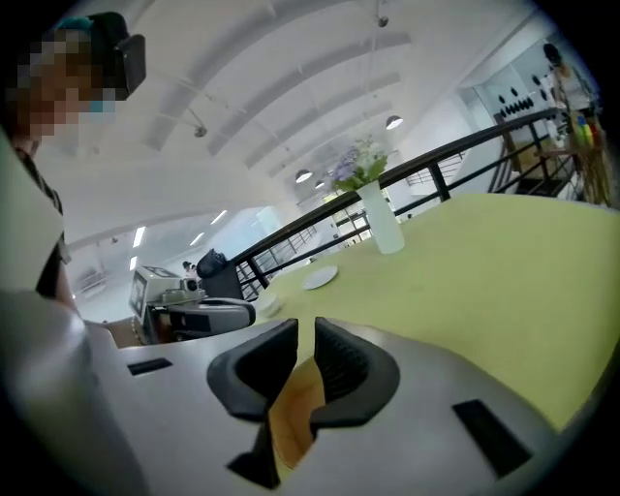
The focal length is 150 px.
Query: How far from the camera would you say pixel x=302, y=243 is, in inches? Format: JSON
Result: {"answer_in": 216.8}
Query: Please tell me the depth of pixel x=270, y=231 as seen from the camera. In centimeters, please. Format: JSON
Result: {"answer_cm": 558.3}
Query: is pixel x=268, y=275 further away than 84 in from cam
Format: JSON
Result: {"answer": false}
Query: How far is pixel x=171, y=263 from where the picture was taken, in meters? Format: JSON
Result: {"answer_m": 3.581}
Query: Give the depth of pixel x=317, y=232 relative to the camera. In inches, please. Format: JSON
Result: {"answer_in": 231.7}
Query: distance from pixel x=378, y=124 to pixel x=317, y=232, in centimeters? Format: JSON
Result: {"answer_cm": 456.5}
